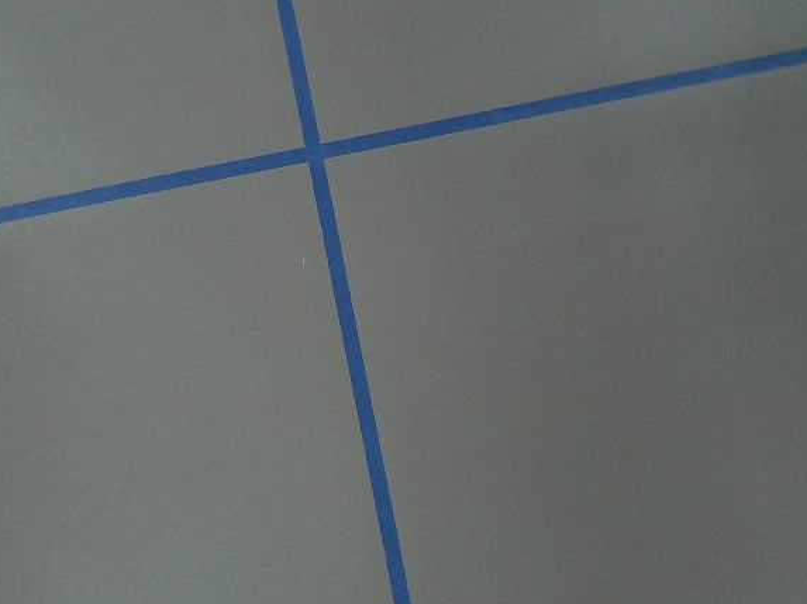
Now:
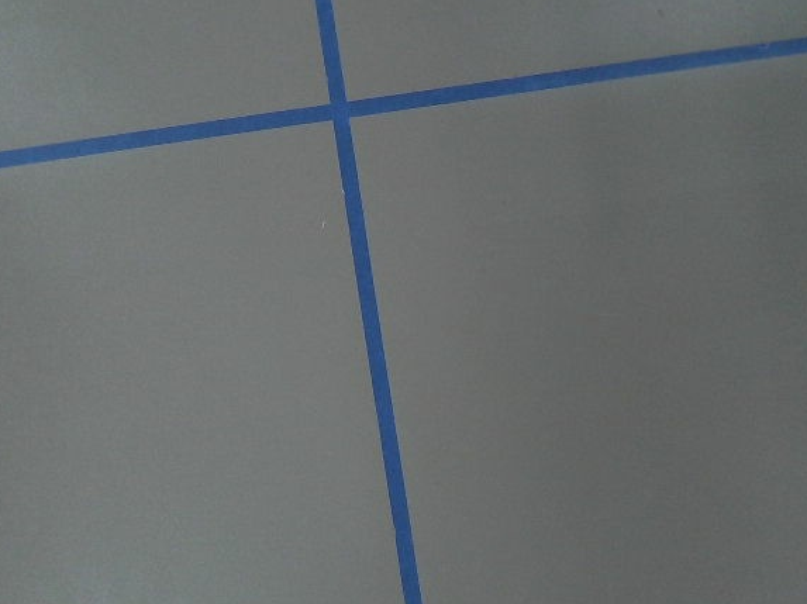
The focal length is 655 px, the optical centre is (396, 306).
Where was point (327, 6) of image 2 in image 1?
[298, 54]
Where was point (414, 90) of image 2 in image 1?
[385, 129]
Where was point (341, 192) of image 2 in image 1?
[319, 229]
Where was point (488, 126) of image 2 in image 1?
[456, 159]
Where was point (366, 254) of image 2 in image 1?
[347, 287]
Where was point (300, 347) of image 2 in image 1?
[287, 380]
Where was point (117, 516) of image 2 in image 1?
[118, 553]
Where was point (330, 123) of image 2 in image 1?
[306, 164]
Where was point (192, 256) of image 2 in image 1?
[180, 299]
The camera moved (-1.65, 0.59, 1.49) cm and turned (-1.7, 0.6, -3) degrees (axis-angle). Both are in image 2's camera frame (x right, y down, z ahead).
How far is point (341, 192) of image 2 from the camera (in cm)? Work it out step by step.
Same point in image 1: (319, 229)
Lens distortion: small
With the camera's turn undone = (319, 229) rotated by (1.7, -0.6, 3) degrees = (316, 205)
Parallax in x = 316 - 341 = -25 px
Pixels from centre = 316 - 396 = -80 px
Depth = (focal length · move right - pixels from centre · move ahead) / parallax = (655 · (-1.65) - (-80) · 1.49) / (-25) = (-1080.75 - (-119.2)) / (-25) = -961.55 / (-25) = 38.5 cm
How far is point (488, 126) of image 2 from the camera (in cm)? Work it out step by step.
Same point in image 1: (456, 159)
Lens distortion: small
With the camera's turn undone = (456, 159) rotated by (1.7, -0.6, 3) degrees = (458, 142)
Parallax in x = 458 - 488 = -30 px
Pixels from centre = 458 - 396 = 62 px
Depth = (focal length · move right - pixels from centre · move ahead) / parallax = (655 · (-1.65) - 62 · 1.49) / (-30) = (-1080.75 - 92.38) / (-30) = -1173.13 / (-30) = 39.1 cm
